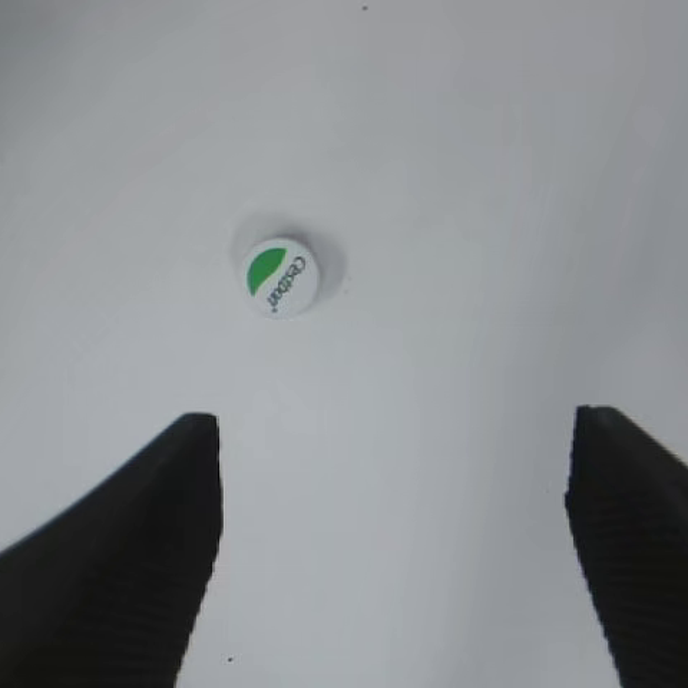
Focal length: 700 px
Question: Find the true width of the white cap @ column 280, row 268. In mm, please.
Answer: Roughly 27 millimeters.

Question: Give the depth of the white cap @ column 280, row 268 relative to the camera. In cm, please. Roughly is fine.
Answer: Roughly 26 centimeters.

